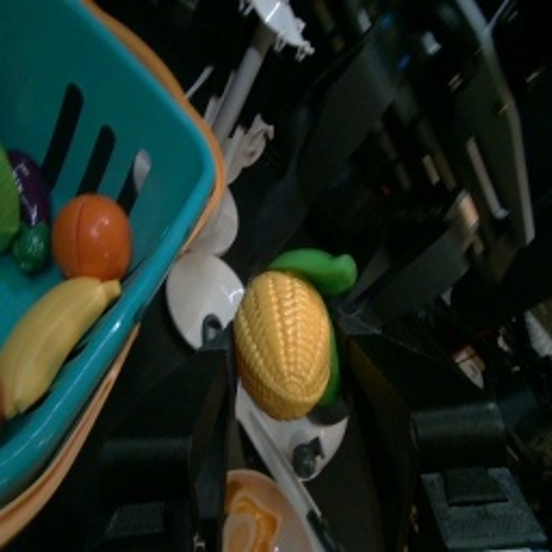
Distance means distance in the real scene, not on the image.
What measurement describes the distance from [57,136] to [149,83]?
0.09 meters

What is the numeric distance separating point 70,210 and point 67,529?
6.52 inches

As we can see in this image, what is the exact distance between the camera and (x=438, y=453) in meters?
0.07

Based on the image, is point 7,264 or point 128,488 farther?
point 7,264

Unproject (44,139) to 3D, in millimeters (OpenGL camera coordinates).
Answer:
(-192, 87, -276)

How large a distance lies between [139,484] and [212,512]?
38mm

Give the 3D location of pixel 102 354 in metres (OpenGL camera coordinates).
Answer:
(-0.073, -0.024, -0.141)

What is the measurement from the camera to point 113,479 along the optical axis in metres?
0.07

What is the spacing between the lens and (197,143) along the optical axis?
26.1cm

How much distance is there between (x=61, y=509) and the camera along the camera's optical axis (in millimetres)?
216

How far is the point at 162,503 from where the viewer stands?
6.9 centimetres

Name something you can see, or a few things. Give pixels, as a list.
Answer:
- corn (283,341)

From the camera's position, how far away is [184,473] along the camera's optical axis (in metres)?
0.07

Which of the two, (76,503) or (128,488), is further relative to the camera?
(76,503)

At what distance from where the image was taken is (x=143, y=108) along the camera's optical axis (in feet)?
0.87

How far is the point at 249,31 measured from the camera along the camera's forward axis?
0.30 m

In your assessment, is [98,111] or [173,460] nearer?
[173,460]
